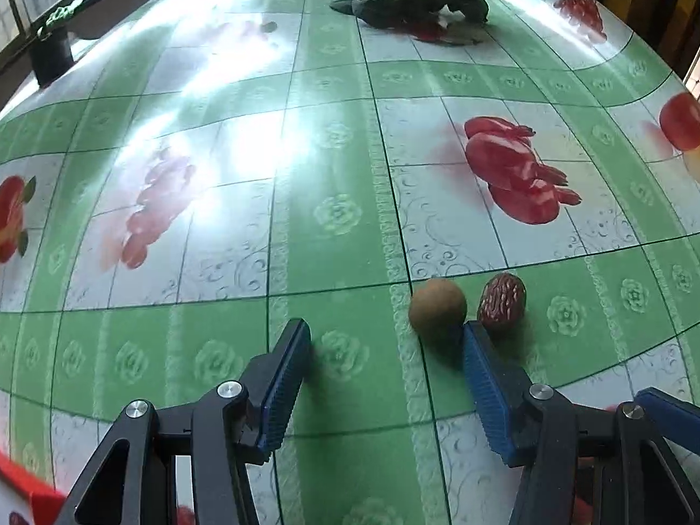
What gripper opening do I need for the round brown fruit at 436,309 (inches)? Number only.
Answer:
0.9
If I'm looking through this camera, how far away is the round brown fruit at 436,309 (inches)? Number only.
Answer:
4.6
